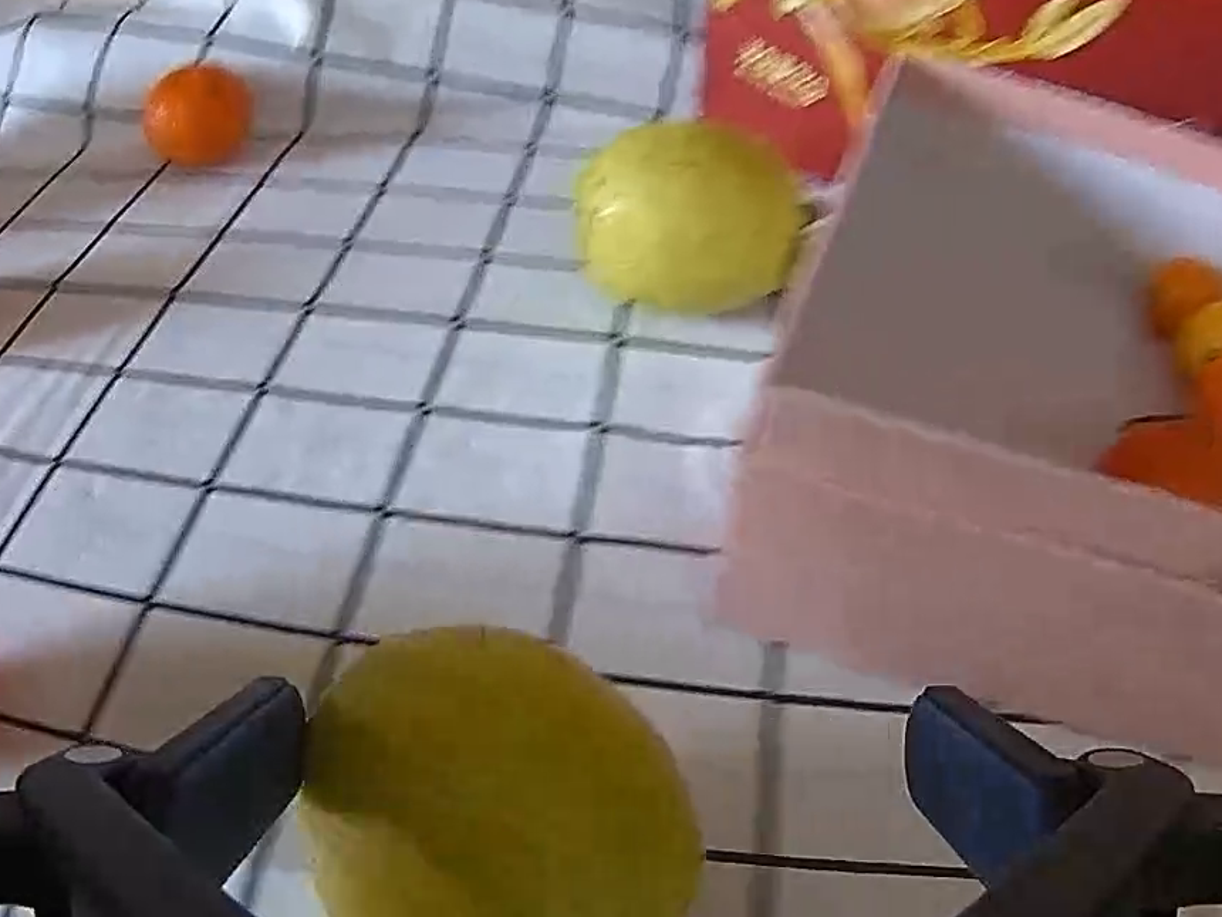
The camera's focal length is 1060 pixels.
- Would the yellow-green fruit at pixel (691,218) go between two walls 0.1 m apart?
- Yes
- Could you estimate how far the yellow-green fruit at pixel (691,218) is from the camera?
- Somewhere near 28.4 cm.
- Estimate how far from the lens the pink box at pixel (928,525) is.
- Maybe 19.1 cm.
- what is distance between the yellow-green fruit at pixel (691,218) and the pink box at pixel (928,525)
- roughly 12.6 cm
